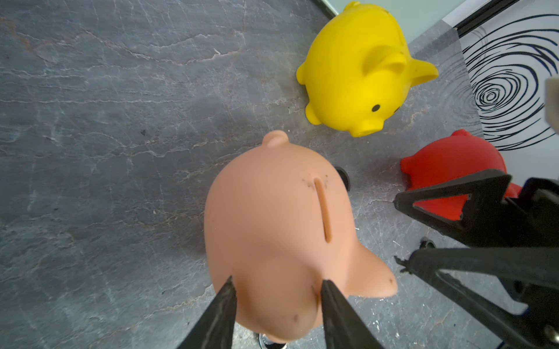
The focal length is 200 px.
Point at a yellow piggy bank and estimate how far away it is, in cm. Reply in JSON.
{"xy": [358, 73], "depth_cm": 17.2}
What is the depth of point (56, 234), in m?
0.128
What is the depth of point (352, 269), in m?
0.105
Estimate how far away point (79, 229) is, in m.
0.133
